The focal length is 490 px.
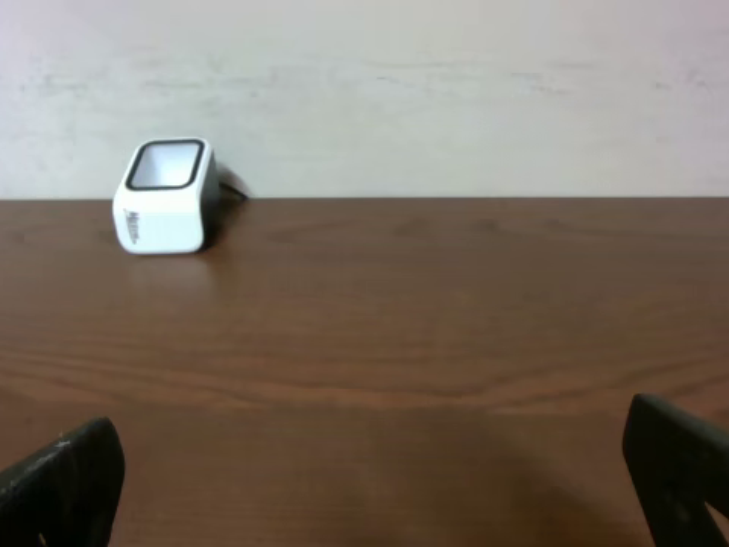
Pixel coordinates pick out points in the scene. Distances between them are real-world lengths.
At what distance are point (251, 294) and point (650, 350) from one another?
323mm

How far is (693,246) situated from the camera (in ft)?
1.602

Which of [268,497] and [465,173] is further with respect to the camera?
[465,173]

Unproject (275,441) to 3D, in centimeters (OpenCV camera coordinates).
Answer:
(-5.4, 10.3, 30.1)

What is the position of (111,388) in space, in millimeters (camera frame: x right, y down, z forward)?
(-178, 81, 343)

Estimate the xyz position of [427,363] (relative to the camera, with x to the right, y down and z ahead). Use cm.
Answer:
(4.5, 6.5, 35.5)

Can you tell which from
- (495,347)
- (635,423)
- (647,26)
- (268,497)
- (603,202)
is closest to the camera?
(635,423)

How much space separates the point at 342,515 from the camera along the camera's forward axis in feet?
0.847

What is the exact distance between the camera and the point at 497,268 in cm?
46.3

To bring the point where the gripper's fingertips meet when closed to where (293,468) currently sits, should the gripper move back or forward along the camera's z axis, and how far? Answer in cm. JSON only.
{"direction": "forward", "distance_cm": 18.9}

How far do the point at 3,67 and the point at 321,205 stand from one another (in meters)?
0.398

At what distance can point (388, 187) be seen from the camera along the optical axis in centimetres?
60.5

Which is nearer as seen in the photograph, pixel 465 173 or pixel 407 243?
pixel 407 243

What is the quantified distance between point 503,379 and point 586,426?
5.9 cm

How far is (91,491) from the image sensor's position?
0.079m

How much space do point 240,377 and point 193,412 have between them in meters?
0.040

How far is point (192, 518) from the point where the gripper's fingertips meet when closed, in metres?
0.210

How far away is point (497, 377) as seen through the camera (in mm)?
341

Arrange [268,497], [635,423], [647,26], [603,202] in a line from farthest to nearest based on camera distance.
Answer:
[603,202], [647,26], [268,497], [635,423]

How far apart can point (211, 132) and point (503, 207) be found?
356mm

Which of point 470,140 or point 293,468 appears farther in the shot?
point 470,140

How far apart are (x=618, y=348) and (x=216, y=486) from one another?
0.954 ft

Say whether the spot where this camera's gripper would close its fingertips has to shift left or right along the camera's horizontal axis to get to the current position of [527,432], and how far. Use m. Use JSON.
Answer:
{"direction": "right", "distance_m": 0.101}

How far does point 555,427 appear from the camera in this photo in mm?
304

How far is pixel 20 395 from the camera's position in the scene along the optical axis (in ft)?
1.110

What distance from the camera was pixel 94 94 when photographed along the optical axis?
568 mm

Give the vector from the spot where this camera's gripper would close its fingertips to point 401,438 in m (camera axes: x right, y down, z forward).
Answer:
(0.024, 0.066, 0.205)
